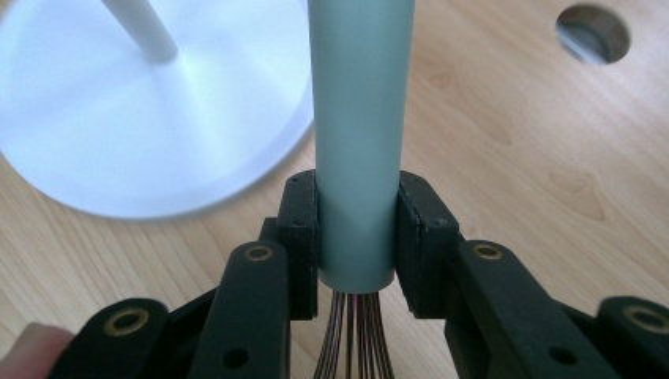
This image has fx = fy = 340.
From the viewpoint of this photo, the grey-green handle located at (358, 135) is 3.1 in away.
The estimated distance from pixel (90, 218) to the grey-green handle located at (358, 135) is 7.3 in.
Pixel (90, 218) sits 7.6 in from the camera.
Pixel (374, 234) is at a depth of 3.5 in.
